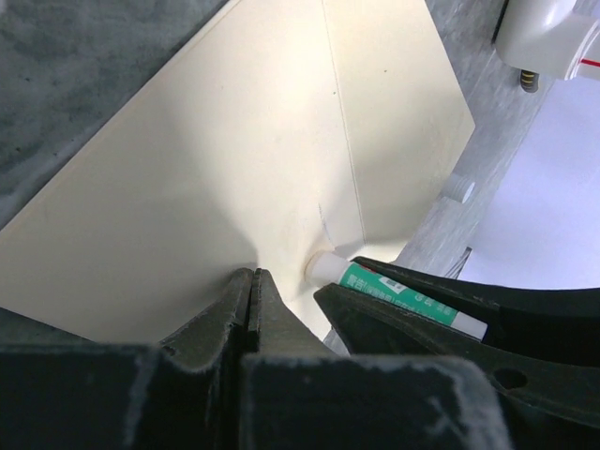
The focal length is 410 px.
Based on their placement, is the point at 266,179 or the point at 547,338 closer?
the point at 266,179

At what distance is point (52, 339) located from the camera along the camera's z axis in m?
0.09

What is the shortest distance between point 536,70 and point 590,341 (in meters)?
0.17

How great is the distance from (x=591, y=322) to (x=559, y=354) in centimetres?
2.0

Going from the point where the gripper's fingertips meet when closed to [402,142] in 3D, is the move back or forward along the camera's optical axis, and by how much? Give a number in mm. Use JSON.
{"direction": "forward", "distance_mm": 51}

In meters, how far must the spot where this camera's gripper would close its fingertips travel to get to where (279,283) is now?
0.03

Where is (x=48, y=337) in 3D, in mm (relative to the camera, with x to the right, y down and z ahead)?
(-60, 27, 91)

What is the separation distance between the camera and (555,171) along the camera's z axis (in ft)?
2.25

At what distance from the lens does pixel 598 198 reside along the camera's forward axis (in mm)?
663

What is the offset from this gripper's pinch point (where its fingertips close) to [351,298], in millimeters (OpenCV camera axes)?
(38, 12, 23)

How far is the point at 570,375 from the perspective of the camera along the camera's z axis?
130 millimetres

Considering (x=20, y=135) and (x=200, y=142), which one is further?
(x=200, y=142)

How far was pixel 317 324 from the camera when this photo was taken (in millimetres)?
231

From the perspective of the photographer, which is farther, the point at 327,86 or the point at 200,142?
the point at 327,86

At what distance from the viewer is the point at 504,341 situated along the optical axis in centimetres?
17.2

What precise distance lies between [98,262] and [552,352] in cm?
16.8

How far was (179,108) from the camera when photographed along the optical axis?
91 mm

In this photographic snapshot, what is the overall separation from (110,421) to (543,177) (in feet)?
2.60

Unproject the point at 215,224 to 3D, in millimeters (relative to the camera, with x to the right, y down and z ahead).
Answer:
(-26, 0, 121)

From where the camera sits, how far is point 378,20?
140mm

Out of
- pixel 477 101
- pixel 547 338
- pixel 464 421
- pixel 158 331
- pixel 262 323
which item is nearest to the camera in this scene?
pixel 464 421

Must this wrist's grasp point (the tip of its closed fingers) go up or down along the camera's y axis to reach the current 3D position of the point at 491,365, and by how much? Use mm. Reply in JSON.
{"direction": "down", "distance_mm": 28}

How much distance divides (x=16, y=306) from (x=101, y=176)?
3.3 centimetres

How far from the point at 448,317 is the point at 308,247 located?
0.06 m

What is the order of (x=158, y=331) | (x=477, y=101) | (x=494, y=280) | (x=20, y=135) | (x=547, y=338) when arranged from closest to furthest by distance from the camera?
(x=20, y=135) → (x=158, y=331) → (x=547, y=338) → (x=477, y=101) → (x=494, y=280)

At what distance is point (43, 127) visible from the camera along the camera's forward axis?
0.07 m

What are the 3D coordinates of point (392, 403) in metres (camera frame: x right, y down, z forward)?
(0.007, 0.014, 0.032)
